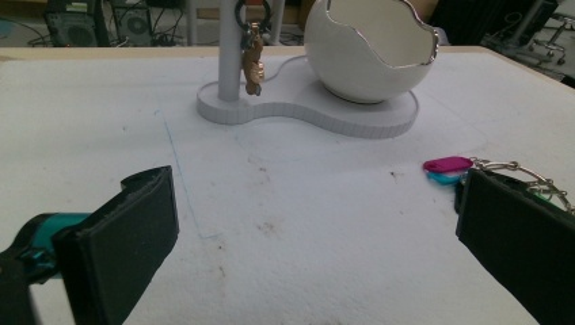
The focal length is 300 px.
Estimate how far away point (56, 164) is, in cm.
20.6
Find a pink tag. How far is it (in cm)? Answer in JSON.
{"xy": [449, 164], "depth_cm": 27.1}
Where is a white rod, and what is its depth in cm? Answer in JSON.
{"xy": [231, 30], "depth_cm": 23.4}
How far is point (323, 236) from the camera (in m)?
0.199
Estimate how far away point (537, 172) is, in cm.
30.3
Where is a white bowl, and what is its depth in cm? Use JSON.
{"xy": [368, 69], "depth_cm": 26.6}
